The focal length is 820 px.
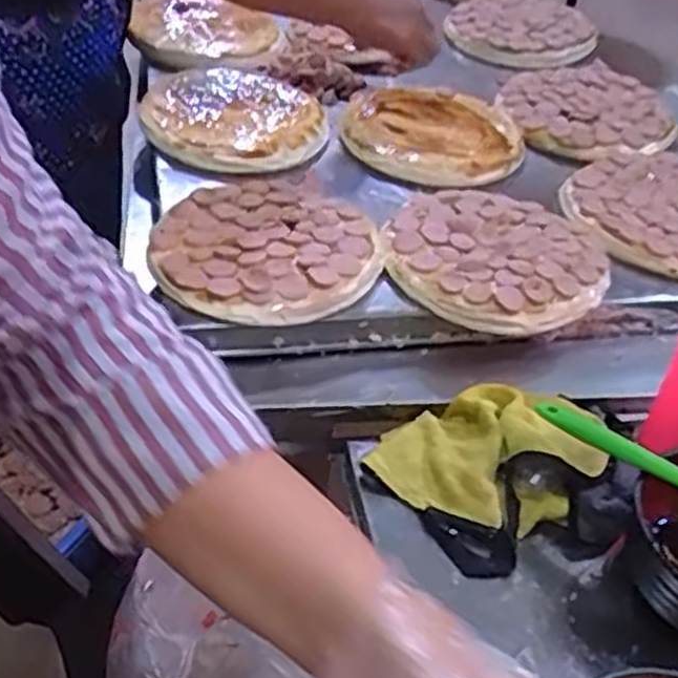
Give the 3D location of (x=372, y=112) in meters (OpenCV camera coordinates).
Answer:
(0.036, -0.249, 0.926)

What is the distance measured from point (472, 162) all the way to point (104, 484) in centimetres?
61.7

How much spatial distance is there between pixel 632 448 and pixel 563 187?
1.198 ft

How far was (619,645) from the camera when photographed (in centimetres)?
55.4

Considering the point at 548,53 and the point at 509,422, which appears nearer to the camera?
the point at 509,422

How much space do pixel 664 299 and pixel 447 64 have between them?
50.0cm

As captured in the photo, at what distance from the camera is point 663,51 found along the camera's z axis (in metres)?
2.42

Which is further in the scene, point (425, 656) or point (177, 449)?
point (177, 449)

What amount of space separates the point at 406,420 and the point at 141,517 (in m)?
0.38

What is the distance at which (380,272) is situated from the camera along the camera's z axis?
0.71m

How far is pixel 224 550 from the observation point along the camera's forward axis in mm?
315

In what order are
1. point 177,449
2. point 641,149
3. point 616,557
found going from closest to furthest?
point 177,449
point 616,557
point 641,149

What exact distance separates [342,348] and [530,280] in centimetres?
16.5

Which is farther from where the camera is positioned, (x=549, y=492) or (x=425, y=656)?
(x=549, y=492)

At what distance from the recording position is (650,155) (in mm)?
884

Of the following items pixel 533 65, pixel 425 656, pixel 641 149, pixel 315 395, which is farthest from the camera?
pixel 533 65

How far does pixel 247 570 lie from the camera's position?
0.31 meters

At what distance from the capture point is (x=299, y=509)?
12.48 inches

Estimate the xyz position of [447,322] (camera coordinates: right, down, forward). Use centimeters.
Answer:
(9.1, -1.3, 69.3)

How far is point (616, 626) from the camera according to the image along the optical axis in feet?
1.83

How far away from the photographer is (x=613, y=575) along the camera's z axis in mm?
580

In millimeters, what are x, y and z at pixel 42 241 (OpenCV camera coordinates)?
(-113, -37, 312)

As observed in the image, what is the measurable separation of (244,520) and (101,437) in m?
0.07
